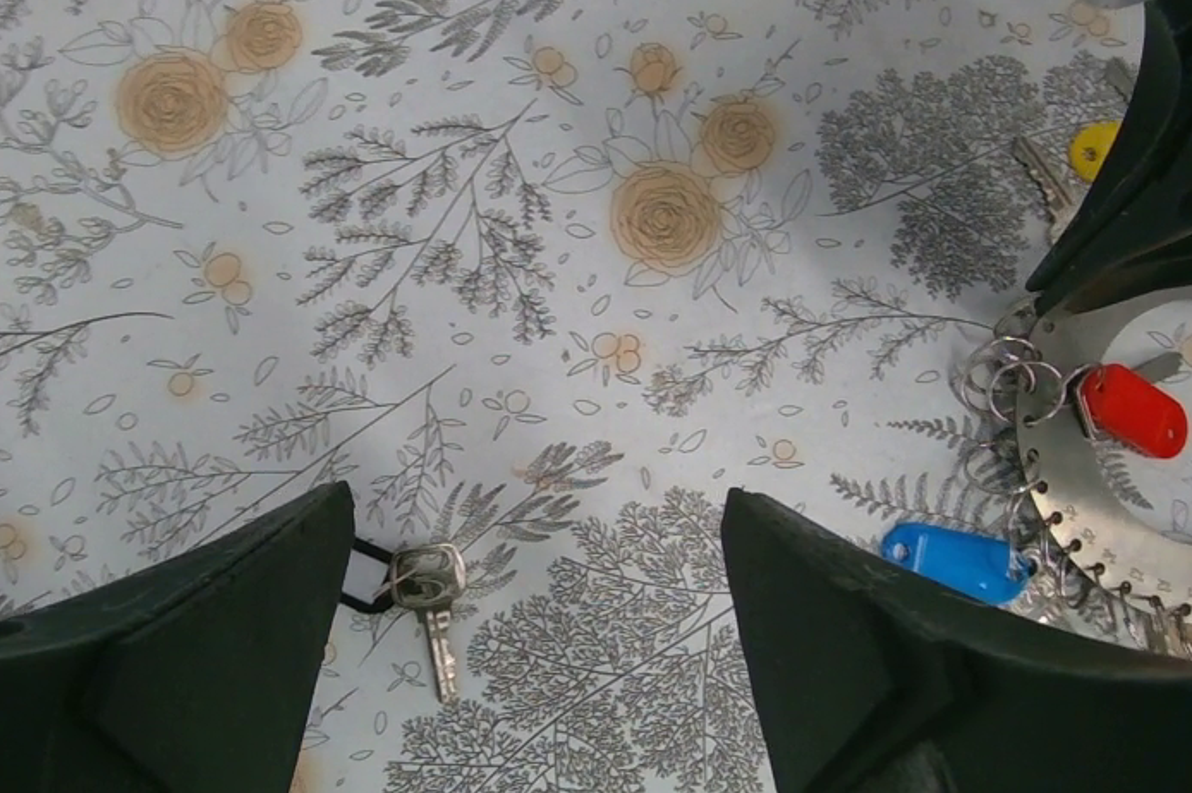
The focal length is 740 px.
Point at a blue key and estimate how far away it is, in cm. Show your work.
Location: (960, 558)
Endpoints: (894, 530), (1024, 584)
Span in pixels = sqrt((1024 - 894)**2 + (584 - 530)**2) = 141 px
True span ~ 4.9 cm
Depth = focal length * true span / span in pixels = 740 * 4.9 / 141 = 25.7 cm
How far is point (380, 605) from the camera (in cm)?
24.8
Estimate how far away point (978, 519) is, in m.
0.257
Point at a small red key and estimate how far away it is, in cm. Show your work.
Location: (1129, 407)
Endpoints: (1080, 384), (1185, 434)
Span in pixels = sqrt((1185 - 1080)**2 + (434 - 384)**2) = 116 px
True span ~ 4.2 cm
Depth = focal length * true span / span in pixels = 740 * 4.2 / 116 = 26.8 cm
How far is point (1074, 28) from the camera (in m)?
0.275
